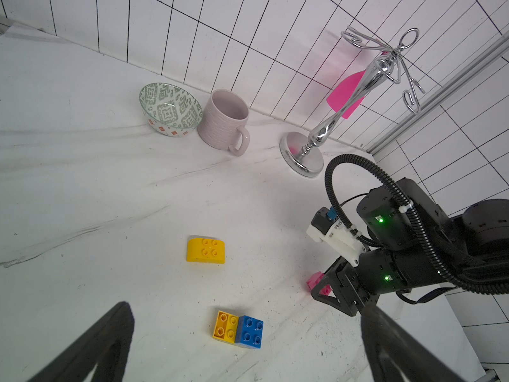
Prompt: fingertip offset to the patterned bowl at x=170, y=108 in gripper frame?
(A) right 159 mm, up 33 mm, forward 407 mm (B) left 159 mm, up 33 mm, forward 407 mm (C) right 159 mm, down 33 mm, forward 407 mm (D) left 159 mm, down 33 mm, forward 407 mm
Response: (B) left 159 mm, up 33 mm, forward 407 mm

Prompt: fingertip offset to the blue cube in gripper frame?
(A) right 1 mm, up 208 mm, forward 121 mm (B) right 1 mm, down 208 mm, forward 121 mm
Response: (B) right 1 mm, down 208 mm, forward 121 mm

Prompt: how much to nudge the hand left or right for the lilac mug
(A) right 54 mm (B) left 54 mm
Response: (B) left 54 mm

Prompt: how far forward must the claw go to be level with the lilac mug
(A) 390 mm (B) 680 mm
Response: (A) 390 mm

